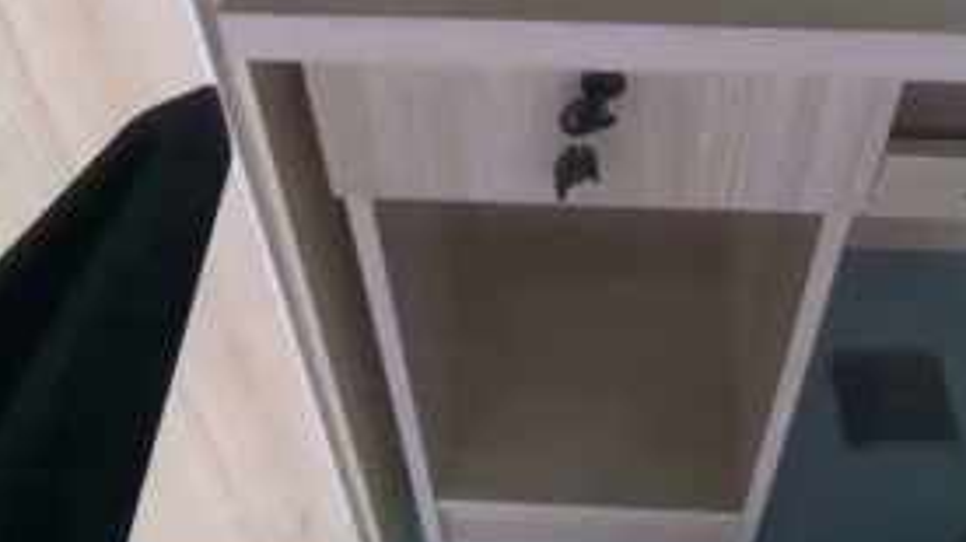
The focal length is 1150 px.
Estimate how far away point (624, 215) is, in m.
1.122
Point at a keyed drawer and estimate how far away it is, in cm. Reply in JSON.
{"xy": [719, 145], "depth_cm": 58.5}
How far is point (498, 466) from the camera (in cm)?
96.9
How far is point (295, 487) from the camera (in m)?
0.849
